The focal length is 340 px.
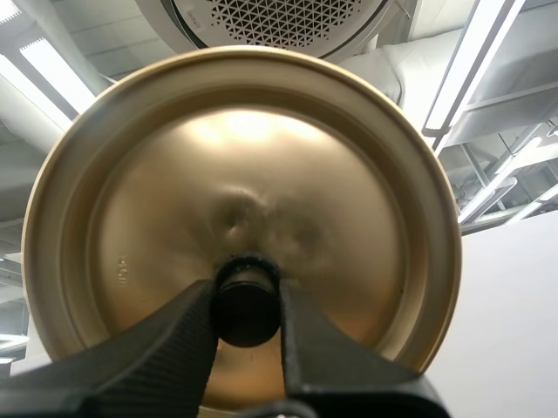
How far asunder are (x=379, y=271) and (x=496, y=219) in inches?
235.99

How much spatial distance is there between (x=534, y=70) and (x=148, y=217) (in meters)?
2.964

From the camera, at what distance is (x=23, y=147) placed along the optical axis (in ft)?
7.368

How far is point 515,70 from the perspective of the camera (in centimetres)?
225.6

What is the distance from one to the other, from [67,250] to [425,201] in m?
0.150

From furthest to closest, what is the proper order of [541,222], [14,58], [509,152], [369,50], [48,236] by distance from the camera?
[509,152]
[369,50]
[14,58]
[541,222]
[48,236]

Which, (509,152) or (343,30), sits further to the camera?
(509,152)

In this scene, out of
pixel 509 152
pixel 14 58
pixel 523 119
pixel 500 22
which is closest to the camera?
pixel 14 58

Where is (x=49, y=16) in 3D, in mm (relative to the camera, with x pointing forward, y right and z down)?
(1432, -1005, -816)

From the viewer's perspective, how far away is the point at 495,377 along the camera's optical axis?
1.502ft

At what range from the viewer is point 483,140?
4154 millimetres

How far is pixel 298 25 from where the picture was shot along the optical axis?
134.6 centimetres

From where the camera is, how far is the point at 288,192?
142mm

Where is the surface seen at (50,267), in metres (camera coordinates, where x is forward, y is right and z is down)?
(0.138, -0.096, 0.024)

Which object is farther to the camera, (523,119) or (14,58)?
(523,119)

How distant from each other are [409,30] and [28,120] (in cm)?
235.6

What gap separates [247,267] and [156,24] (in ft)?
4.566

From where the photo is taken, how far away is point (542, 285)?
50.2 cm

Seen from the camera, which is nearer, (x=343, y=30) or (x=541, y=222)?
(x=541, y=222)

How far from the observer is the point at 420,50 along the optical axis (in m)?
2.300

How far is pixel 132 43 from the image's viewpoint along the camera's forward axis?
249.8cm

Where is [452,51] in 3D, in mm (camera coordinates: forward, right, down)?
(2294, 1139, -1071)

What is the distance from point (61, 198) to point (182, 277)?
5.7 centimetres
